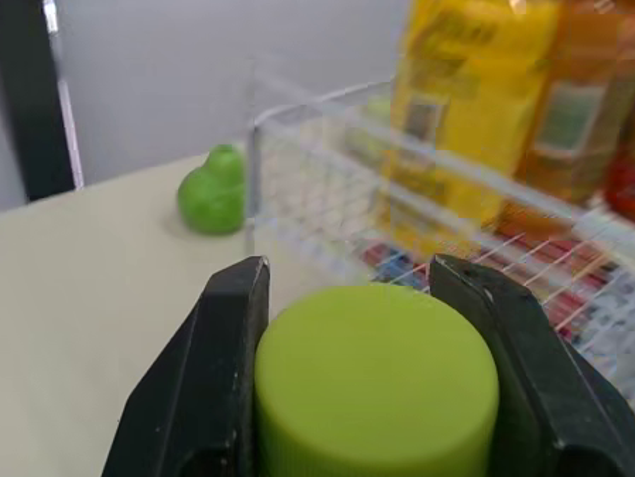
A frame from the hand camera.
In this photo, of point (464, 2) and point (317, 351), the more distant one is point (464, 2).
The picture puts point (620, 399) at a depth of 64 millimetres.
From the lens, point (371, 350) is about 73 millimetres away.
